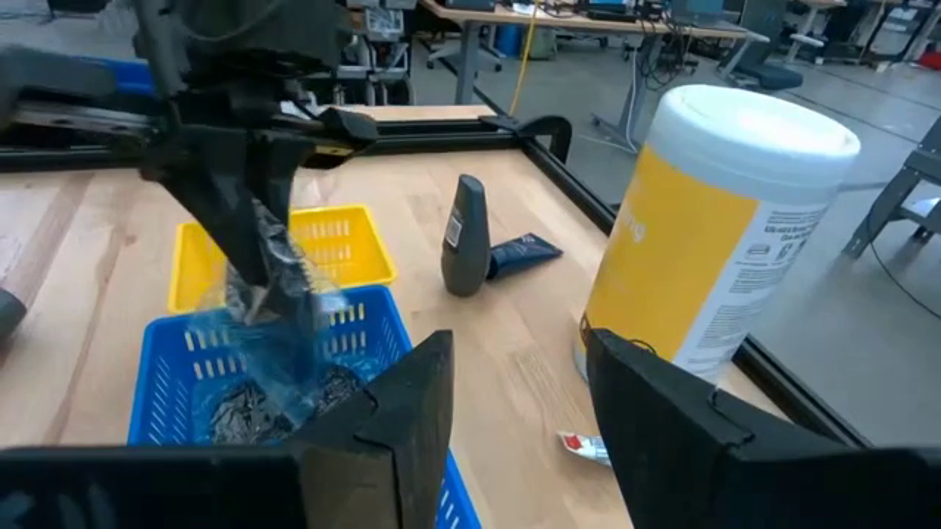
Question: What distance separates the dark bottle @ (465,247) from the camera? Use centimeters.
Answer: Estimated at 39.8 cm.

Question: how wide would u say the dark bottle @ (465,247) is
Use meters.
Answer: Roughly 0.038 m.

